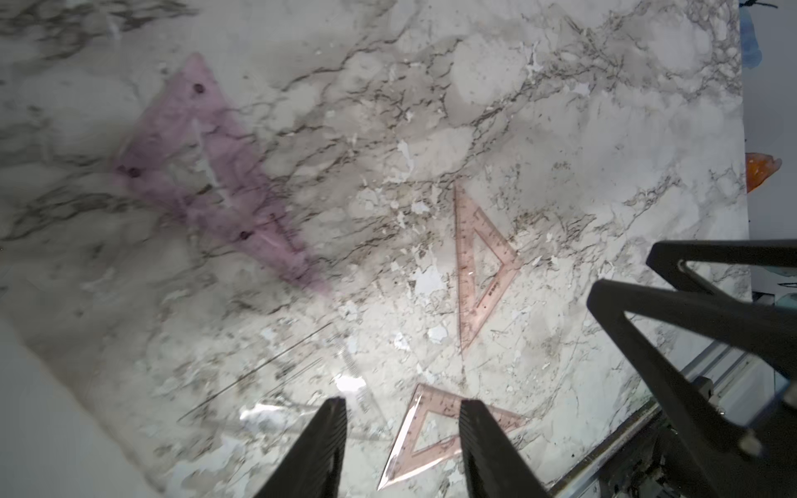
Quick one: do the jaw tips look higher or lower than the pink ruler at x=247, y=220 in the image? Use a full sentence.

The jaw tips are lower in the image.

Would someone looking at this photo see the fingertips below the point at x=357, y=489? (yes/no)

No.

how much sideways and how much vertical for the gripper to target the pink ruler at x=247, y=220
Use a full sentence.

The gripper is lined up with the pink ruler at x=247, y=220 once it moves 81 mm left and 36 mm up.

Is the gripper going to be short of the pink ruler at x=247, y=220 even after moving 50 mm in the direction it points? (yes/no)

yes

